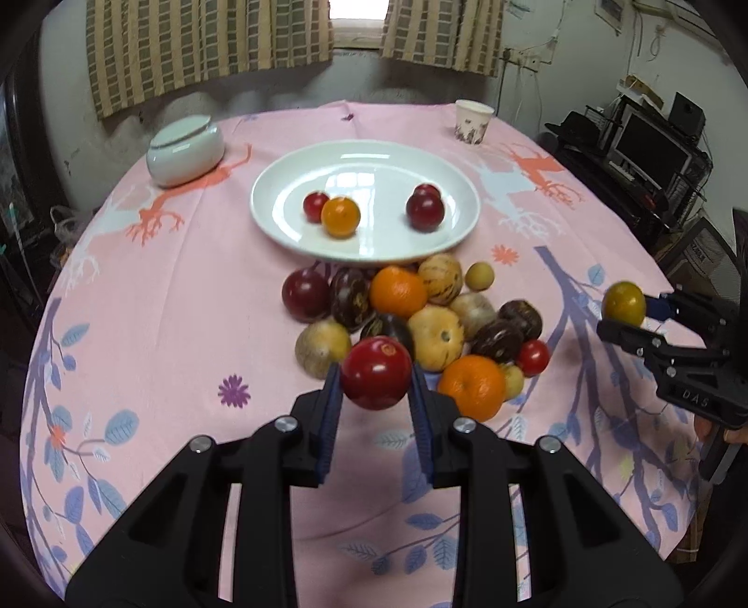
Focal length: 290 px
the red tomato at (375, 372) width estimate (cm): 2.7
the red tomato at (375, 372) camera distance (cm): 10.3
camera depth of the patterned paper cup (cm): 41.4
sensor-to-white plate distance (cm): 36.2
